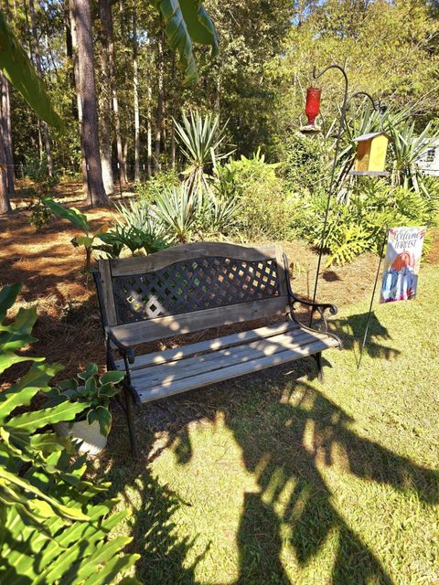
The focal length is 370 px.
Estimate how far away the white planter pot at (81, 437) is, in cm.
235.9
